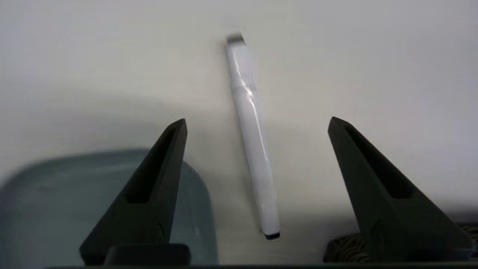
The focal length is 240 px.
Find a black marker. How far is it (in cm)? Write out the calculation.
Pixel: (251, 130)
Endpoints: (235, 34), (271, 239)
Apparent size = √((271 − 235)² + (239 − 34)²) = 208 px
Real size ≈ 16.1 cm
Distance = focal length × real size ÷ apparent size = 240 × 16.1 ÷ 208 = 18.6 cm
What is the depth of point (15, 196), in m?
0.16
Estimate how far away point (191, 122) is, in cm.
17.8
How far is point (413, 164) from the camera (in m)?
0.22
